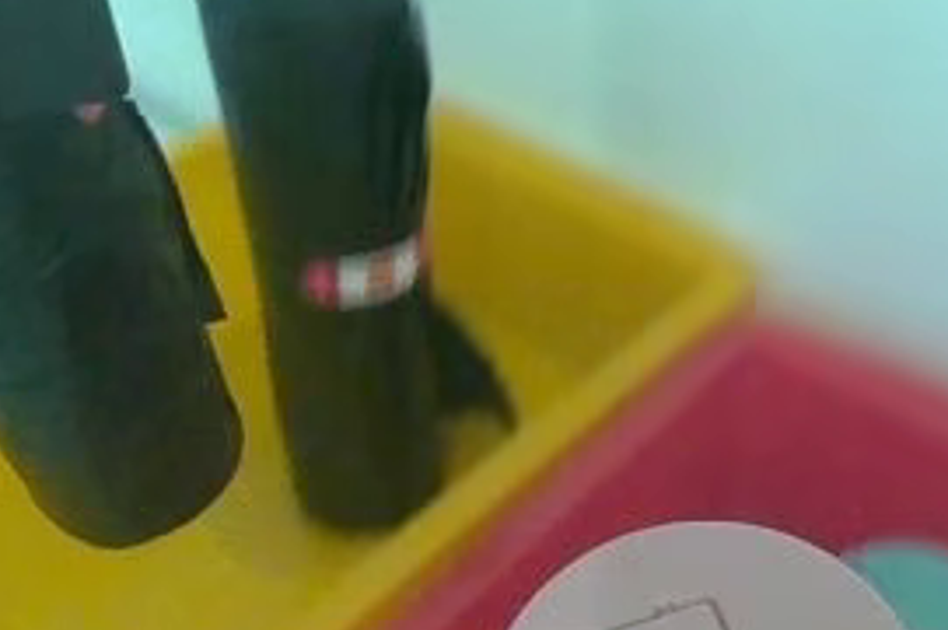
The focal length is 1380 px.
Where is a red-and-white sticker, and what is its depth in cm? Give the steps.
Location: (369, 278)
Edge pixels: (306, 292), (423, 266)
Size in the image = √((423 − 306)² + (292 − 266)²) = 120 px
True size ≈ 2.9 cm
Depth = focal length × true size / size in the image = 1380 × 2.9 / 120 = 33.4 cm
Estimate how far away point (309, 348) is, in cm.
34.5
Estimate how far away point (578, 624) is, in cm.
15.9
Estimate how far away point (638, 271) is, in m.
0.392
